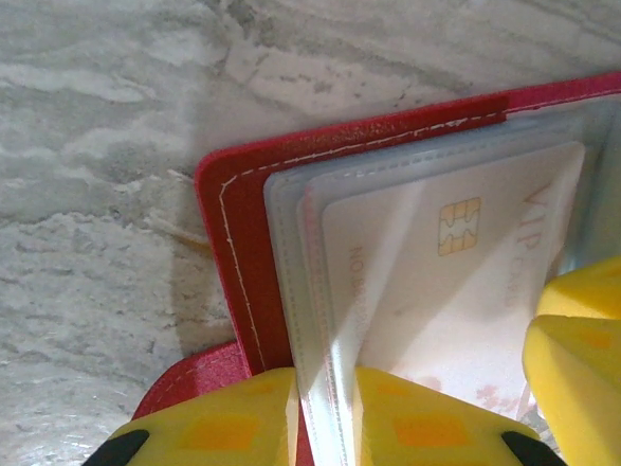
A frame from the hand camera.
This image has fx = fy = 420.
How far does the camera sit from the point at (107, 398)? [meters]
The camera is 0.09 meters from the point at (107, 398).
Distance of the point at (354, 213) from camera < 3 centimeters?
No
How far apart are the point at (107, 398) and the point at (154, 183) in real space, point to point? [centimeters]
About 5 centimeters, straight-line.
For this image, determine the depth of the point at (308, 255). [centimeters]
Roughly 7 centimeters from the viewpoint.
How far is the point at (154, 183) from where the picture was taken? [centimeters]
I'd estimate 7 centimeters.
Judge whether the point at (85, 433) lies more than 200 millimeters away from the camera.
No
